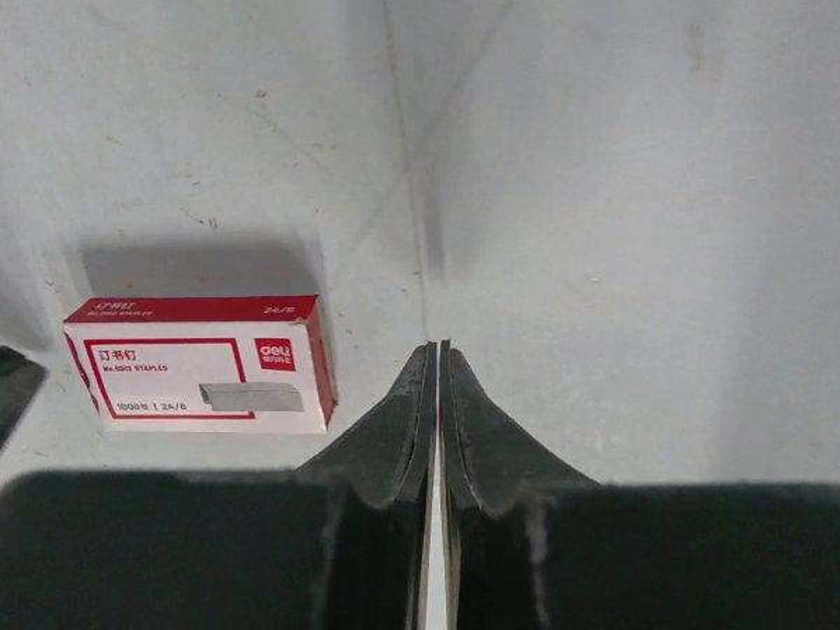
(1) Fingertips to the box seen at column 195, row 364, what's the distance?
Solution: 66 mm
